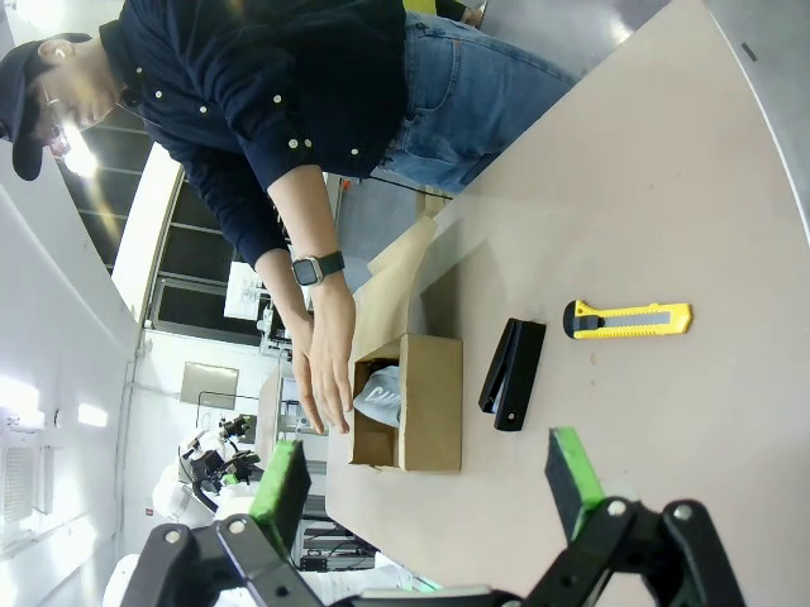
The estimate for the length of the black stapler @ [510, 378] is 11.8 centimetres.
The width across the black stapler @ [510, 378] works out to 5.0 centimetres.
The real-world distance between the black stapler @ [510, 378] and the box @ [425, 441] is approximately 16.8 centimetres.
Of the pair the box @ [425, 441] and the black stapler @ [510, 378], the one farther out is the box.
